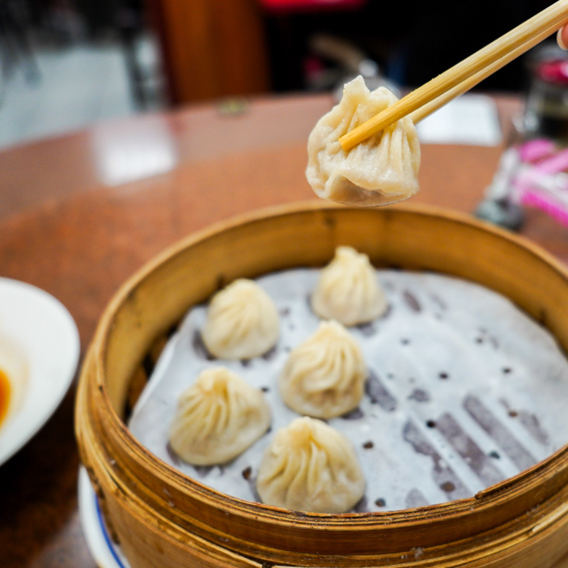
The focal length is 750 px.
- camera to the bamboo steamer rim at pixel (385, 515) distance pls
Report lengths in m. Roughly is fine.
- About 0.29 m.
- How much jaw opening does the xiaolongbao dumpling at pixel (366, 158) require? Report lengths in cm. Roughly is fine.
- About 5 cm.
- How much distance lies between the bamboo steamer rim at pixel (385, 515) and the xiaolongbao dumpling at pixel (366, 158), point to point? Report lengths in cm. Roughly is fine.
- About 15 cm.
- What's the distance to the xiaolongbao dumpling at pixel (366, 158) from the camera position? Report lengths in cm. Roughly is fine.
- About 33 cm.
